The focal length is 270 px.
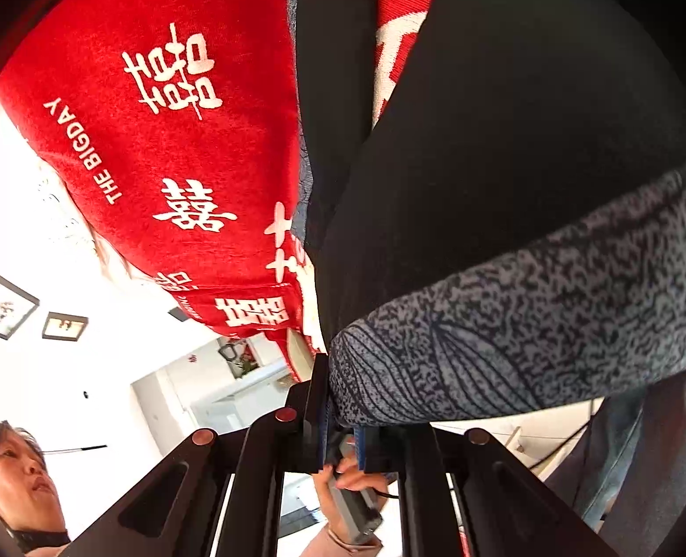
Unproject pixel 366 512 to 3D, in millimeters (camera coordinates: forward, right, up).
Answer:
(224, 28, -268)

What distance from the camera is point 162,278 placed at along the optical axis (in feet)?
2.47

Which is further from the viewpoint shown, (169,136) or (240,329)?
(240,329)

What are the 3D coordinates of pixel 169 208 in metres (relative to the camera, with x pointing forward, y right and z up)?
(0.504, -0.388, 0.162)

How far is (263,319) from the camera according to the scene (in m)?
1.33

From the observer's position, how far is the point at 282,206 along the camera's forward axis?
23.40 inches

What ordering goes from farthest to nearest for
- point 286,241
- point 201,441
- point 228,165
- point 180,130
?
point 286,241, point 228,165, point 180,130, point 201,441

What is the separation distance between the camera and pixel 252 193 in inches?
20.85

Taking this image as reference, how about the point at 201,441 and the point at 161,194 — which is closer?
the point at 201,441

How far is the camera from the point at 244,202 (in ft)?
1.81

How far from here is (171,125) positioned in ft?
1.07

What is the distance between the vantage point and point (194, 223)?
56.9 centimetres

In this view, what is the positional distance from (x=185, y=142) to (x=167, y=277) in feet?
1.79

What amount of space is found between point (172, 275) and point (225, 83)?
0.66m

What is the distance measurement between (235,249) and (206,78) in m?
0.51

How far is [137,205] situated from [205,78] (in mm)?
346

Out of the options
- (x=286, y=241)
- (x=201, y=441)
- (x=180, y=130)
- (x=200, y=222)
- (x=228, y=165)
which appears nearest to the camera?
(x=201, y=441)

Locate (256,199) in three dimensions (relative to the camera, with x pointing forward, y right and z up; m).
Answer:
(0.551, -0.188, 0.174)

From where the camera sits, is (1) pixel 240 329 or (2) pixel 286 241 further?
(1) pixel 240 329

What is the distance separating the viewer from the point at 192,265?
0.74 meters

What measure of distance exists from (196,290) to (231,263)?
28.9 cm

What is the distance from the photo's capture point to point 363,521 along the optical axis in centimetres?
21.6

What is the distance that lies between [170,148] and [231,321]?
103.6 cm
